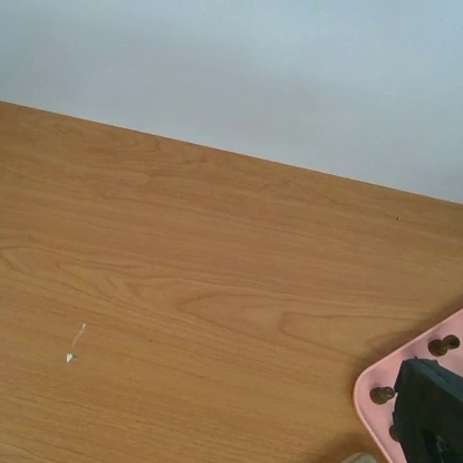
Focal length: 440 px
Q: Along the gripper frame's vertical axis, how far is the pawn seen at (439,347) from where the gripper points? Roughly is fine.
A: 21 centimetres down
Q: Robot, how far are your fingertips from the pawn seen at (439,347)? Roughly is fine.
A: approx 42 centimetres
